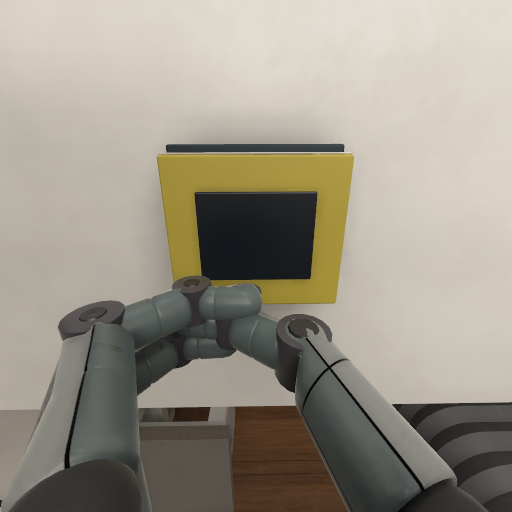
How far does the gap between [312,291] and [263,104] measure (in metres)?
0.178

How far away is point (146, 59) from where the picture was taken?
7.47 inches

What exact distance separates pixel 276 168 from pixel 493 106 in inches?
9.07

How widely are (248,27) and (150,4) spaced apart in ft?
0.269

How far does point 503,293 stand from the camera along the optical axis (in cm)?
26.7

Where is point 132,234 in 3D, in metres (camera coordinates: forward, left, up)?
(0.238, 0.136, 0.024)

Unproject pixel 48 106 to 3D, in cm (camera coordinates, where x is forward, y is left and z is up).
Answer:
(20.0, 19.2, 13.8)

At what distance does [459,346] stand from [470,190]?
0.681 feet

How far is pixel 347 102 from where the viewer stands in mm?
202

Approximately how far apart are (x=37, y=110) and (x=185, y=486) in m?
1.274

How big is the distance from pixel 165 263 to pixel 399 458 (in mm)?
248

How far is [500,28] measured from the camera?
186mm

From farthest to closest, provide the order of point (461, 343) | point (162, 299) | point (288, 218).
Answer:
point (461, 343), point (288, 218), point (162, 299)

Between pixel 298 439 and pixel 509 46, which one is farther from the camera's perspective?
pixel 298 439

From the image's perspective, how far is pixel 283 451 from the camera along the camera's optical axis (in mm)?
1497

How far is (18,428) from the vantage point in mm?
712

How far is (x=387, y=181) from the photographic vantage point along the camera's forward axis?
0.736ft

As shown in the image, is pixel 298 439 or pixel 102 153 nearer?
pixel 102 153

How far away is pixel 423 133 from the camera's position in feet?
0.691

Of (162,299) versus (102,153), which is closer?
(162,299)

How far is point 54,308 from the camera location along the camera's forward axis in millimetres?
266

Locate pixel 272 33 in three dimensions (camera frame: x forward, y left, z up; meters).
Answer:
(0.185, -0.014, 0.191)

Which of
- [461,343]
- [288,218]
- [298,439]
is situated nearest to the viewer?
[288,218]
